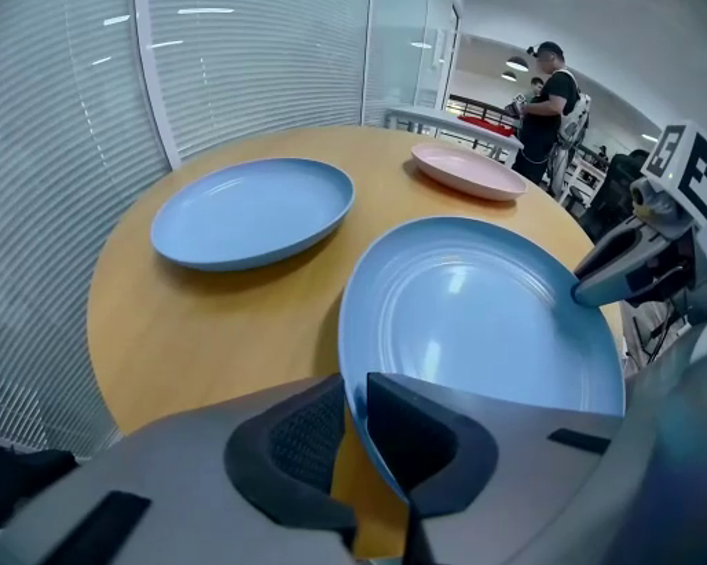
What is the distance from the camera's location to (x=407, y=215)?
289 millimetres

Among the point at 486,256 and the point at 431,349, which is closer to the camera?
the point at 431,349

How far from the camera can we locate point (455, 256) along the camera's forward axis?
0.168 meters

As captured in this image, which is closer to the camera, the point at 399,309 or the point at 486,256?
the point at 399,309

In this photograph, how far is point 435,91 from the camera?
2108 mm

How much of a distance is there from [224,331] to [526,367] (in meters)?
0.248

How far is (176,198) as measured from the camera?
0.740 ft

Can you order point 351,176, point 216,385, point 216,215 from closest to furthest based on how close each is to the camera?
1. point 216,385
2. point 216,215
3. point 351,176

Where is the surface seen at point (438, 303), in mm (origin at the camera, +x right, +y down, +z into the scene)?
(64, 16, 151)

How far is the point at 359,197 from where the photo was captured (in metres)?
0.313

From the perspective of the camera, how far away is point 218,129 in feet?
1.598

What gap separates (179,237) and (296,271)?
0.161 m

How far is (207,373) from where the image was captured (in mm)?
136

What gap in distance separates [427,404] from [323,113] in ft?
3.826

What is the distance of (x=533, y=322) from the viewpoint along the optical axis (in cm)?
14.6

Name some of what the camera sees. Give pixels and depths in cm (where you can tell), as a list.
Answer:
- person (545, 95)
- pink plate (466, 172): 41.3 cm

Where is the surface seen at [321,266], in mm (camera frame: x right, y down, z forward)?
(-32, -16, 203)

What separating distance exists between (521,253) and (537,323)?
0.067 meters
